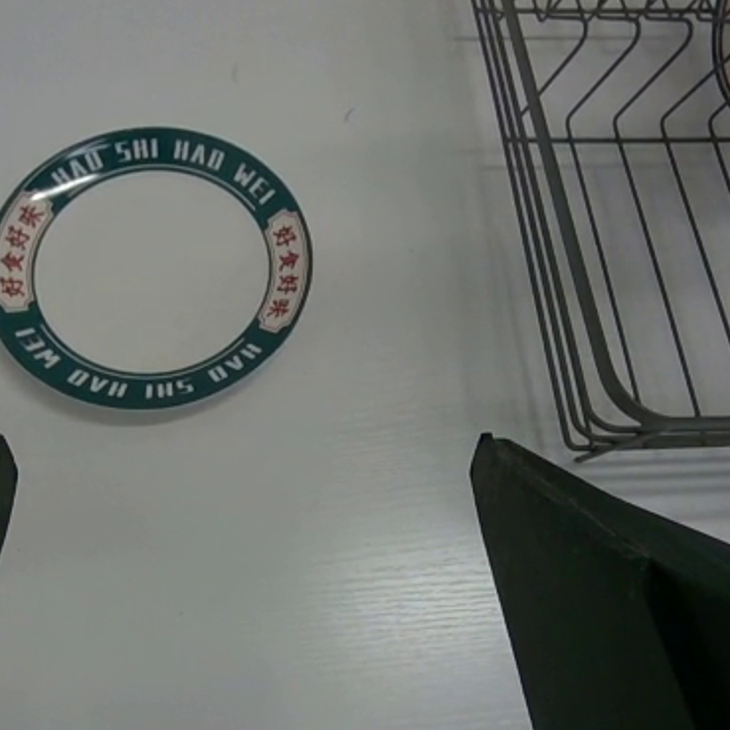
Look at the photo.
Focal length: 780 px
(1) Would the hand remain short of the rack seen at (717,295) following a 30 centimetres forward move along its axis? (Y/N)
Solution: N
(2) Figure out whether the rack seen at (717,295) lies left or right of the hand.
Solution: right
